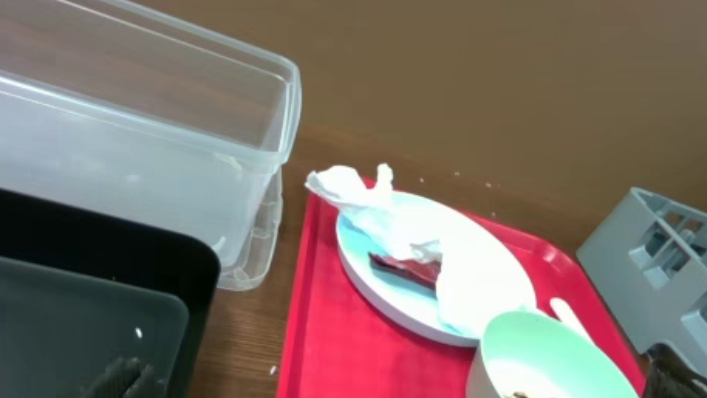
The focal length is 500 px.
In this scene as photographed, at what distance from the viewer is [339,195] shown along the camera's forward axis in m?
0.397

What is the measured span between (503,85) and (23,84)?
0.481 m

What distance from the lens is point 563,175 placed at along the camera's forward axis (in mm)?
665

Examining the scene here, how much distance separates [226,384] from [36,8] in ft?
1.039

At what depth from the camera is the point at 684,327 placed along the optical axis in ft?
1.361

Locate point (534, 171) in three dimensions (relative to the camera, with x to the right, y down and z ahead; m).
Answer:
(0.244, -0.038, 0.657)

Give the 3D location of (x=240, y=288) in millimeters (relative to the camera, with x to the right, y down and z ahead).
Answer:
(-74, 60, 341)

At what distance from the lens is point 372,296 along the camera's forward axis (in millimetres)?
371

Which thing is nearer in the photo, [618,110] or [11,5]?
[11,5]

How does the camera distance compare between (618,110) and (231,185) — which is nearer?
(231,185)

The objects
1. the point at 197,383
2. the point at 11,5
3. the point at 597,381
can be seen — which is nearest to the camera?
the point at 197,383

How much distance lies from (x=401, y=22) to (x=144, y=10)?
26.0 cm

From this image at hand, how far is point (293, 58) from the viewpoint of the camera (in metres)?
0.560

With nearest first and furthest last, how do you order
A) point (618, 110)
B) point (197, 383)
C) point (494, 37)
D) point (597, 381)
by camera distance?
point (197, 383) < point (597, 381) < point (494, 37) < point (618, 110)

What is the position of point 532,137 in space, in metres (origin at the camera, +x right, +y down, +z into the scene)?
(0.232, -0.080, 0.630)

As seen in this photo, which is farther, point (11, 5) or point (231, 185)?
point (11, 5)

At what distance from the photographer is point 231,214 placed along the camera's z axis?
1.044 ft

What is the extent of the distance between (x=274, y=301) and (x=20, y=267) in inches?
5.66

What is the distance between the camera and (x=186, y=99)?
438mm

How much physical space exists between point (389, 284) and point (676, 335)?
0.879ft

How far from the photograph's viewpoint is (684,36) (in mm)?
574

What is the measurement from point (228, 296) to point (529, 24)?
444mm

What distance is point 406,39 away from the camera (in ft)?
1.828
